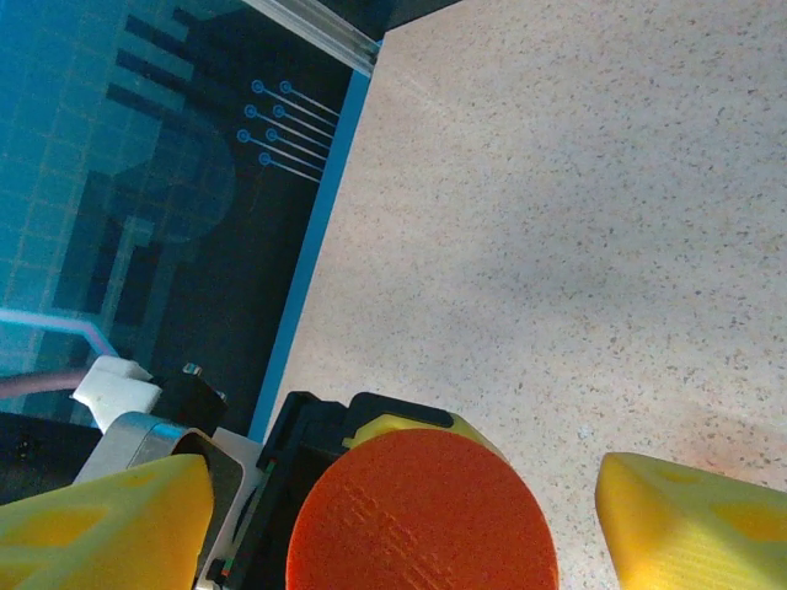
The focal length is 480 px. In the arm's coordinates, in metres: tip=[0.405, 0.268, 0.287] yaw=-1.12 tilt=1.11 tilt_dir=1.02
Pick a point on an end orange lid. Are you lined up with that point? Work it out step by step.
End orange lid: at (422, 510)
Where the gripper would land if it went straight down: (402, 478)
Error right in the picture: about 0.005 m
Error up in the picture: about -0.007 m
Picture right, in the arm's axes = (cos(yaw), sin(yaw)) = (cos(-1.12), sin(-1.12)) = (0.436, -0.900)
Picture up, in the arm's axes = (-sin(yaw), cos(yaw)) = (0.900, 0.436)
Move = error right * picture right + error up * picture up = 0.005 * (0.436, -0.900) + (-0.007) * (0.900, 0.436) = (-0.004, -0.008) m
Target = tip + move = (0.405, 0.268) + (-0.004, -0.008) = (0.401, 0.260) m
Distance to move = sqrt((-0.004)^2 + (-0.008)^2) = 0.009 m
Lined up (within 0.02 m)? 0.009 < 0.02, so yes
